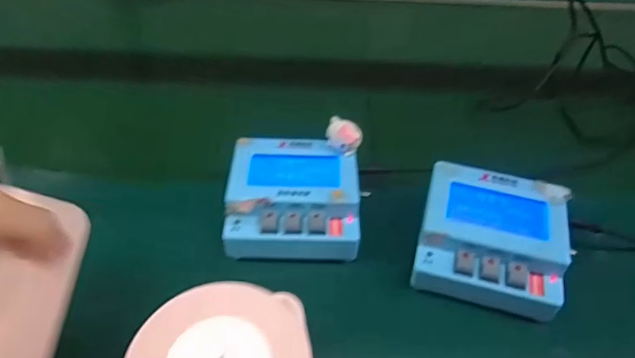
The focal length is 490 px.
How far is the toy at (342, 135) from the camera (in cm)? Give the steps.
Endpoints: (327, 127), (360, 144)
Real span: about 3.1 cm
Span in pixels = sqrt((360 - 327)^2 + (144 - 127)^2) = 37 px
Distance from the camera = focal length * real span / span in pixels = 490 * 3.1 / 37 = 41.1 cm
